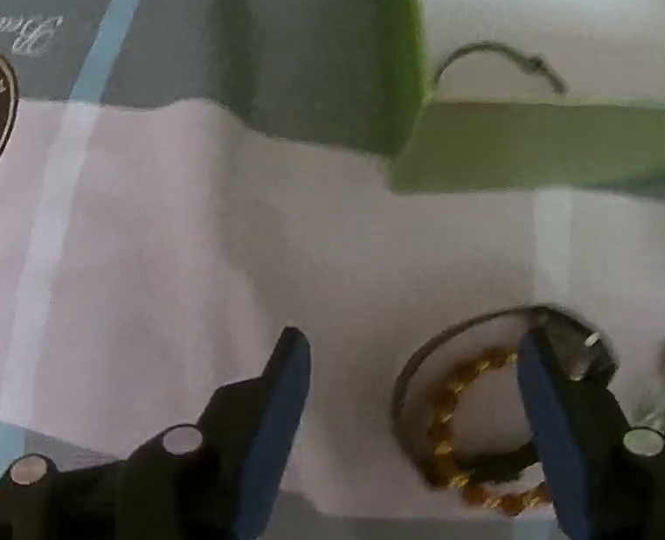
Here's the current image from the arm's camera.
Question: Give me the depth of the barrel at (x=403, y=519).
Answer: not in the image

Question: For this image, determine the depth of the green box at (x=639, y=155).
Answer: approximately 16.5 cm

